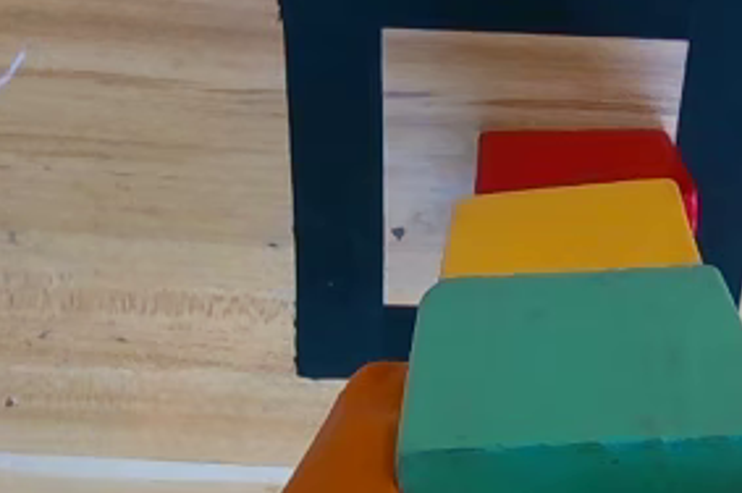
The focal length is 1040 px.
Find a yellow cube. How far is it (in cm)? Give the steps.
Position in the image: (614, 224)
Edge pixels: (449, 236), (685, 221)
Apparent size = sqrt((685 - 449)**2 + (236 - 221)**2) = 236 px
Actual size ~ 3.6 cm
Depth = focal length * actual size / apparent size = 1040 * 3.6 / 236 = 15.9 cm
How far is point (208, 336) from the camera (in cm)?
24.1
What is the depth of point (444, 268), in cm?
15.3
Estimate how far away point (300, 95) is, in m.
0.21
